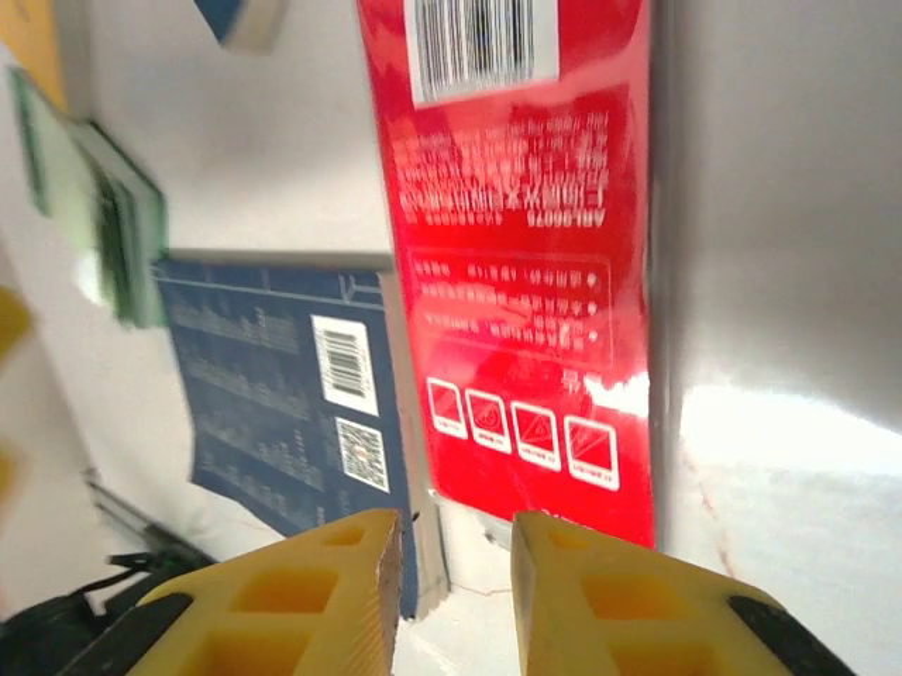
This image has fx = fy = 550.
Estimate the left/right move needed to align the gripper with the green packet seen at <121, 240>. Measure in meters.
left 0.166 m

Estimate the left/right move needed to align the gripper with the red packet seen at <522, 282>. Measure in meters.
right 0.015 m

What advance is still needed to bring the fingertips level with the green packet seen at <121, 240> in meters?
0.196 m

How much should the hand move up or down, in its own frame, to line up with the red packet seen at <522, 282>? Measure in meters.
up 0.026 m

